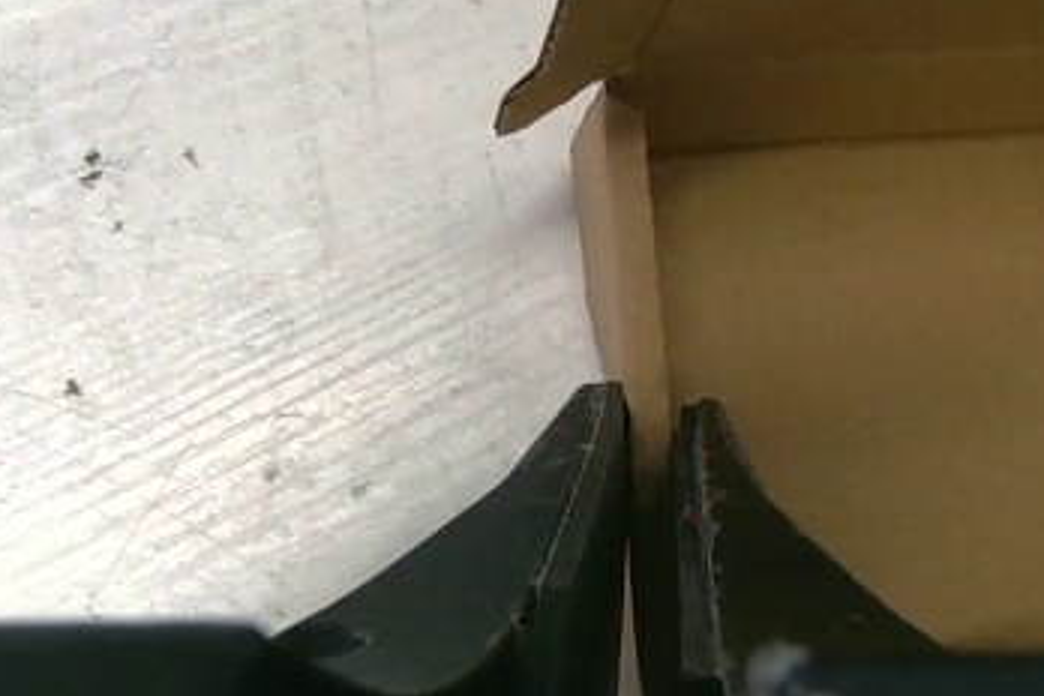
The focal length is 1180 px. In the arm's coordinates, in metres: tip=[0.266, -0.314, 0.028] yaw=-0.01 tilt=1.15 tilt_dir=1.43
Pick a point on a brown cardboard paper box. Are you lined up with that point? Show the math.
Brown cardboard paper box: pixel (1030, 367)
Spot straight below the gripper: (635, 433)
Gap right in the image ≈ 0.055 m
Gap up in the image ≈ 0.011 m
Image right, in the arm's axes = (cos(yaw), sin(yaw)) = (cos(-0.01), sin(-0.01)) = (1.000, -0.010)
Image up, in the arm's axes = (-sin(yaw), cos(yaw)) = (0.010, 1.000)
Move = gap right · image right + gap up · image up = 0.055 · (1.000, -0.010) + 0.011 · (0.010, 1.000) = (0.055, 0.010) m
New position = tip + move = (0.266, -0.314) + (0.055, 0.010) = (0.321, -0.304) m
Distance to move = √(0.055² + 0.010²) = 0.056 m
Lined up (within 0.02 m)? 0.056 ≥ 0.02, so no
